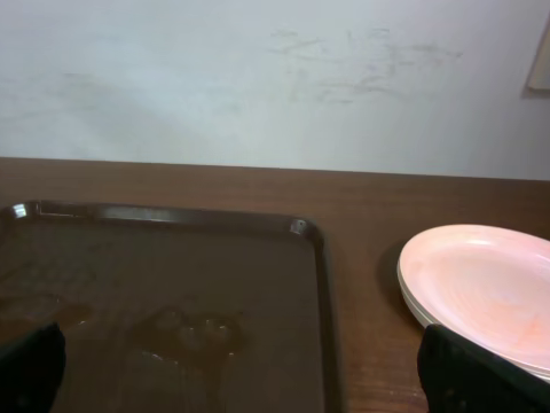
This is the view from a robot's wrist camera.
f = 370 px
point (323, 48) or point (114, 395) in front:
Point (114, 395).
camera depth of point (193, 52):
54.3 centimetres.
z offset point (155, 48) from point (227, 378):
26.6 centimetres.
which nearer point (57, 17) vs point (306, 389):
Point (306, 389).
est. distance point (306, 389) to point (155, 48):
50.0 centimetres.
